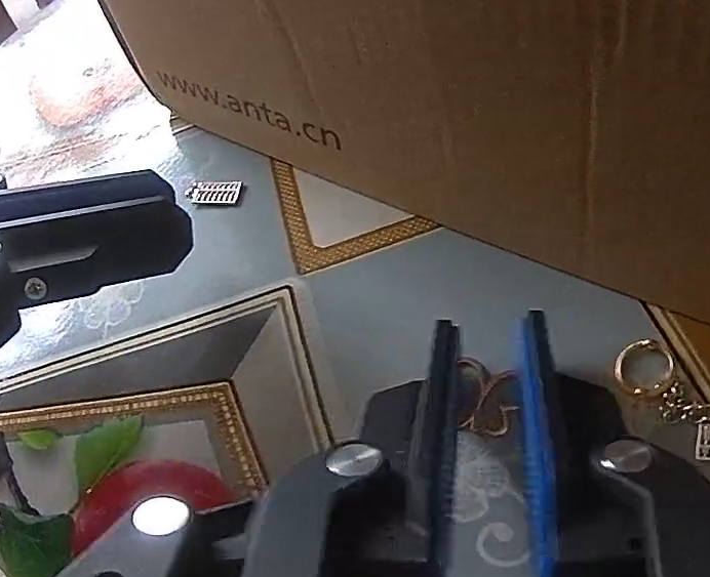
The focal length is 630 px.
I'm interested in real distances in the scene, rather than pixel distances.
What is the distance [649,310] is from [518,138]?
0.05 metres

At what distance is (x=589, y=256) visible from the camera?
0.13 m

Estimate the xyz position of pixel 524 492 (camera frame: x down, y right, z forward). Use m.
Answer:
(0.041, 0.031, 0.116)

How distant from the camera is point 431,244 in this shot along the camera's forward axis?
0.15m

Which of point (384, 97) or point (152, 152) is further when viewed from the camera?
point (152, 152)

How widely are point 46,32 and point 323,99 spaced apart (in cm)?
21.8

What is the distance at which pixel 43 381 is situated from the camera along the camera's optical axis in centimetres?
16.2

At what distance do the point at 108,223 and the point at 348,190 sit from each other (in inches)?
2.64

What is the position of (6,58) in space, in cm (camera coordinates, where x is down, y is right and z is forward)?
(-10.5, -18.4, 27.3)

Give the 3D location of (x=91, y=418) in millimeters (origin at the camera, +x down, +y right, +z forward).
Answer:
(35, -69, 152)

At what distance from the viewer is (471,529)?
0.380ft

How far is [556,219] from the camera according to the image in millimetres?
122

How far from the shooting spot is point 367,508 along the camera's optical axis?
0.266 ft

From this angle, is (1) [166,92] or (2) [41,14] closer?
(1) [166,92]

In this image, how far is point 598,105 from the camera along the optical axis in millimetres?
89

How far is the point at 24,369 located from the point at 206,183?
0.08 metres

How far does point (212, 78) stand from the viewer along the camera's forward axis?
163mm

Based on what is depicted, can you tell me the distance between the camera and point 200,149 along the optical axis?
0.20 meters

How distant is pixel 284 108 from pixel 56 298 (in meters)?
0.07

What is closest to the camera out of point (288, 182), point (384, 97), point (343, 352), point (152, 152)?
point (384, 97)

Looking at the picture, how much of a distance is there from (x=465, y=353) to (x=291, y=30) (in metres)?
0.08

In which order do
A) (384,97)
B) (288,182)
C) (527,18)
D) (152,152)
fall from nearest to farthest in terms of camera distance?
(527,18), (384,97), (288,182), (152,152)
